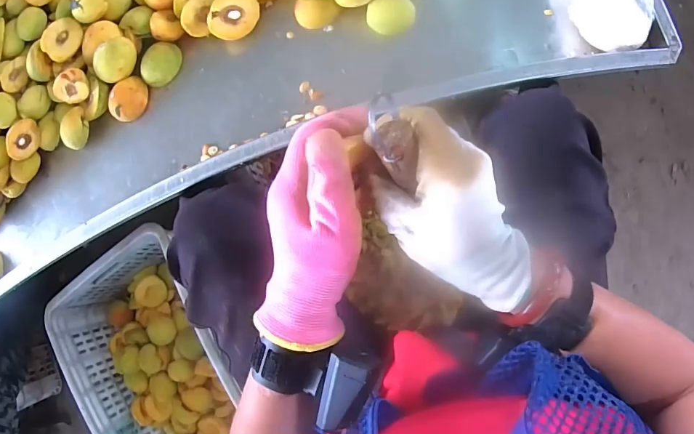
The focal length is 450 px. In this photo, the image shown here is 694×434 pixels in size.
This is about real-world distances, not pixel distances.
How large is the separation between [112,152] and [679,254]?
3.714 ft

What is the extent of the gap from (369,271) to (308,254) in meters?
0.52

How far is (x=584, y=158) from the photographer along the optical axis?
405 mm

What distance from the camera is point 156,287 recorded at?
85.2 centimetres

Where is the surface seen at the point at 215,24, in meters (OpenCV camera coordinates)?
(-0.187, -0.258, 0.543)

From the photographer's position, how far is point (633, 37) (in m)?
0.45

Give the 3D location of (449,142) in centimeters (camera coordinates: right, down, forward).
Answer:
(5.8, -4.4, 25.3)

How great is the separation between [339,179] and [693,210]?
974 mm

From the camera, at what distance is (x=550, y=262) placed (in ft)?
0.92

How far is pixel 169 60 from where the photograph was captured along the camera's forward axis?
569 millimetres

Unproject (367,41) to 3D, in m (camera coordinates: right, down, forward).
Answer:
(0.015, -0.223, 0.539)

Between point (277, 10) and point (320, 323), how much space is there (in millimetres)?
452

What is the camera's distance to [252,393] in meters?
0.32

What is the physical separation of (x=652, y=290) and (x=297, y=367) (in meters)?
0.84

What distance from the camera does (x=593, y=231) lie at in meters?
0.39

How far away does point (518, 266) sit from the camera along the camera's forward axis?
10.79 inches

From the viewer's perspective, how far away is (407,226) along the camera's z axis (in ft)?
0.91

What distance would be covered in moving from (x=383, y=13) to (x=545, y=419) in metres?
0.49
